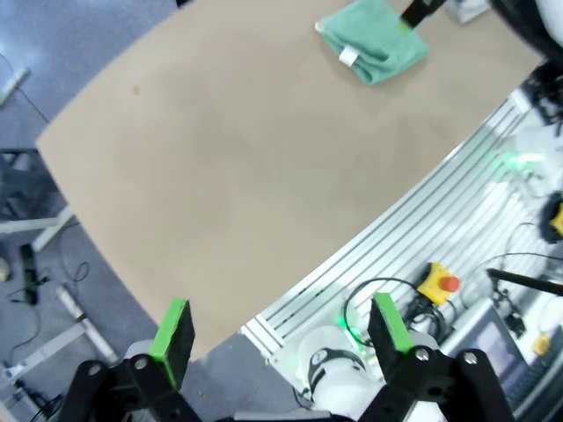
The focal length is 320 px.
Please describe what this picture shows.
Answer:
The picture shows a tan tabletop with a cloth on it, seen from above between two black gripper fingers with green pads, beside a slotted metal platform holding cables and robot equipment.
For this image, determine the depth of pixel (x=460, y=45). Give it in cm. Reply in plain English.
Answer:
Pixel (x=460, y=45) appears at a camera distance of 58.2 cm.
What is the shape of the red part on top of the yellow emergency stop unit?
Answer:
Round
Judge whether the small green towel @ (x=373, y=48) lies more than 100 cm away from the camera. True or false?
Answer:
false
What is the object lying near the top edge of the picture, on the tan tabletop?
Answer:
It is a folded green cloth with a white tag.
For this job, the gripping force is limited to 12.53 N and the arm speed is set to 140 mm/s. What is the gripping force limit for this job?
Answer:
12.53 N
